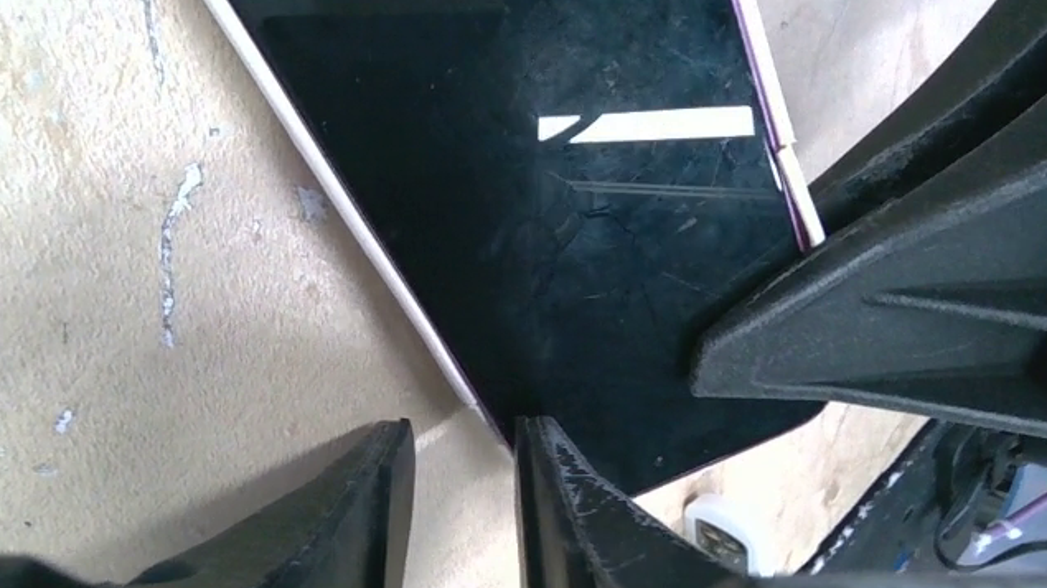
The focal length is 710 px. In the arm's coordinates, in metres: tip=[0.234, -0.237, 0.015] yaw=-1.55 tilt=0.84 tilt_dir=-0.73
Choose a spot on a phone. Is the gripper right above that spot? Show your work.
Phone: at (508, 60)
Spot straight below the gripper: (434, 414)
Error right in the picture ≈ -0.005 m, after correcting for the viewing angle (in raw pixels, the point is right of the landing spot)
Error up in the picture ≈ 0.072 m
Picture right, in the arm's axes = (cos(yaw), sin(yaw)) = (cos(-1.55), sin(-1.55)) = (0.021, -1.000)
Picture up, in the arm's axes = (-sin(yaw), cos(yaw)) = (1.000, 0.021)
Move = error right × picture right + error up × picture up = -0.005 × (0.021, -1.000) + 0.072 × (1.000, 0.021) = (0.072, 0.007) m
Target = tip + move = (0.234, -0.237) + (0.072, 0.007) = (0.306, -0.230) m
Distance to move = √(0.072² + 0.007²) = 0.072 m
Lined up (within 0.02 m)? 0.072 ≥ 0.02, so no
